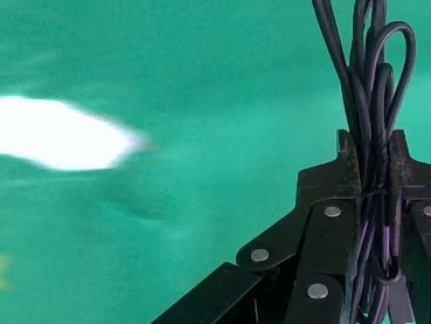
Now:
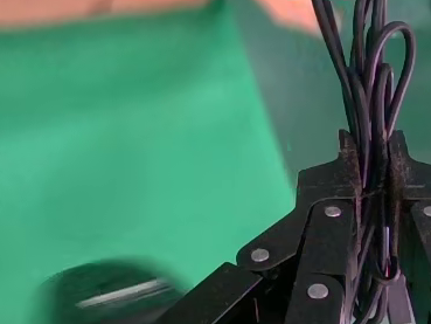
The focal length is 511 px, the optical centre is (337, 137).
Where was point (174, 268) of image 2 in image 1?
out of view
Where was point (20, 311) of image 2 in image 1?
hidden
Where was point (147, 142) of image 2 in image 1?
out of view
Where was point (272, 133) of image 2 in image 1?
out of view
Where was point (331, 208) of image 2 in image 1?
on the gripper
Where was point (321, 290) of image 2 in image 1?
on the gripper
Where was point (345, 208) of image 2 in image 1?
on the gripper
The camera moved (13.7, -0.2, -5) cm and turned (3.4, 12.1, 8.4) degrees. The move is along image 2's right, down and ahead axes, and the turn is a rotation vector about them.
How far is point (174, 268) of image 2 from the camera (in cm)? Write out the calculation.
Same point in image 1: out of view, so can't triangulate
Depth by eye: about 38.3 cm
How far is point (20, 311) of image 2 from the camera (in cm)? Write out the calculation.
Same point in image 1: hidden, so can't triangulate
Depth by eye: about 32.2 cm
